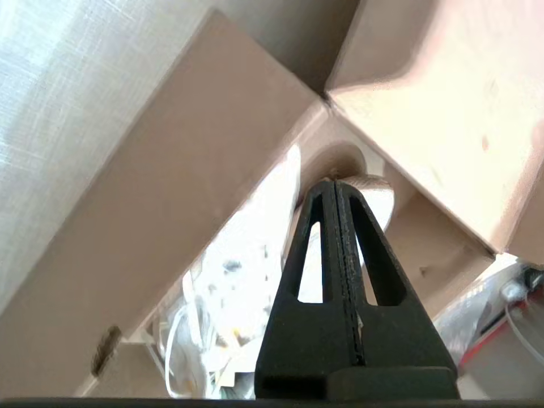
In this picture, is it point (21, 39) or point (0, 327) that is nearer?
point (21, 39)

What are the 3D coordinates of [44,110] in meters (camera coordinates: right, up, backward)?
(-0.138, 0.057, -0.237)

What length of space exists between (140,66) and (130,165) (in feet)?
0.212

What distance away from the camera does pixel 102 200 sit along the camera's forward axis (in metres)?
0.263

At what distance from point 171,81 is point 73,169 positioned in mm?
91

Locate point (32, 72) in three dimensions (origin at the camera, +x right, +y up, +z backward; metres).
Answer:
(-0.137, 0.075, -0.224)

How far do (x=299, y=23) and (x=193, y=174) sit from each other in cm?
16.0

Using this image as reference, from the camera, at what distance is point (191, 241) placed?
19.6 cm

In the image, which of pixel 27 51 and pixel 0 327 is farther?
pixel 0 327

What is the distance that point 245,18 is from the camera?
10.42 inches

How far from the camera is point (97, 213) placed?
26.1 centimetres

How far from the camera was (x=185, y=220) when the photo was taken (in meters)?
0.203

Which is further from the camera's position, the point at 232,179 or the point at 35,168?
the point at 35,168

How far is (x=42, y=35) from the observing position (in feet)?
0.710

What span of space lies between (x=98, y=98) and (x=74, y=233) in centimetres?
9.5

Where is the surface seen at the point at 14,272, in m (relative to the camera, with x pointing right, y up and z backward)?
(-0.191, -0.051, -0.289)

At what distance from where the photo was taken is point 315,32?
0.298 m

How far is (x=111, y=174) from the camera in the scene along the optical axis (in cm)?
26.8

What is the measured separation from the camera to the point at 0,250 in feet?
0.898

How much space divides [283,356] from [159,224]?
0.518ft

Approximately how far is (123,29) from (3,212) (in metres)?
0.144
